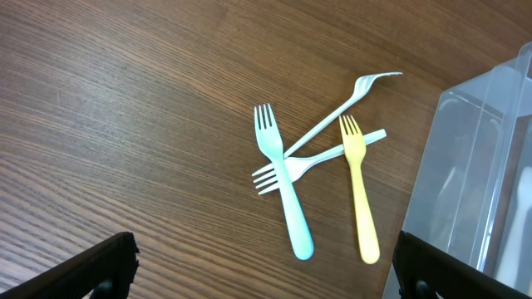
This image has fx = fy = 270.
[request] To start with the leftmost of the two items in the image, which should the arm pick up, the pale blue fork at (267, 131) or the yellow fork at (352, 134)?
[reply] The pale blue fork
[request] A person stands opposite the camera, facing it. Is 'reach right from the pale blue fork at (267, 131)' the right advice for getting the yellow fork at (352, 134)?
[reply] No
